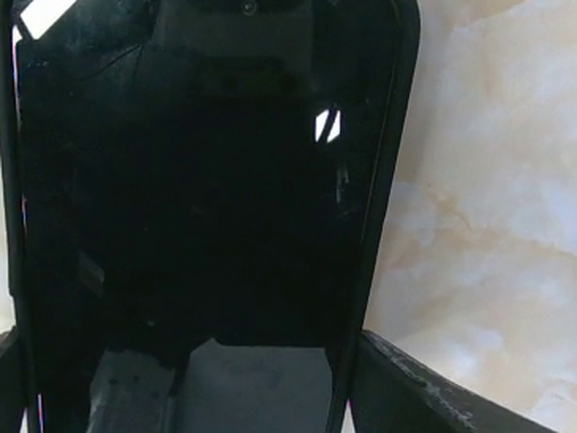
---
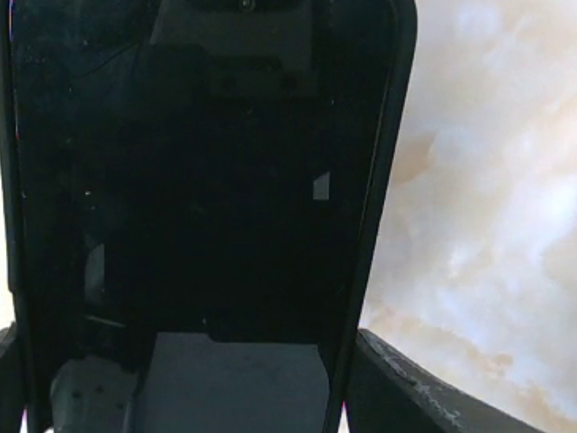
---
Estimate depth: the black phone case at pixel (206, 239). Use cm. 12.4
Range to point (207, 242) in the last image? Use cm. 12.4
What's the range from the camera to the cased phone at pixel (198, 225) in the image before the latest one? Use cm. 12.8
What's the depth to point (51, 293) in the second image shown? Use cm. 12.4
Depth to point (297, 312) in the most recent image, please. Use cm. 13.1
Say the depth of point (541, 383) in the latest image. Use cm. 22.1
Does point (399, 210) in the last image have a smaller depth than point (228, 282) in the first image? No
